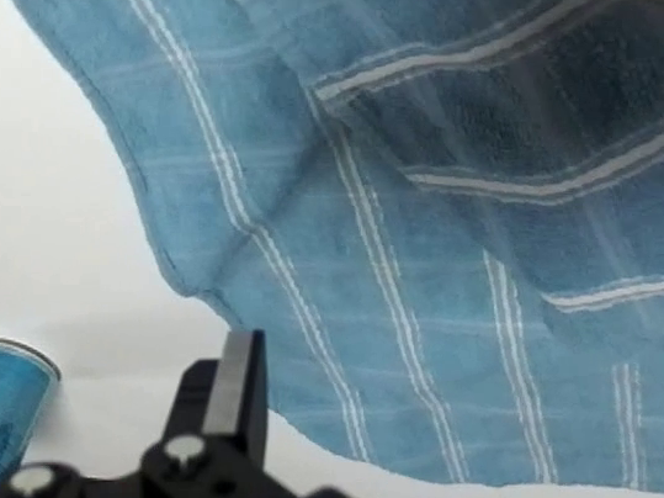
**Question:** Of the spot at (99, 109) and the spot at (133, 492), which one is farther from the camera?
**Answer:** the spot at (99, 109)

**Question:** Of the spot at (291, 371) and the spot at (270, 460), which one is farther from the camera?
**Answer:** the spot at (270, 460)

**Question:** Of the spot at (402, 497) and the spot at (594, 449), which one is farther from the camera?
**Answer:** the spot at (402, 497)

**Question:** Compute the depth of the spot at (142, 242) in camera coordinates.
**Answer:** That's 47.1 cm.

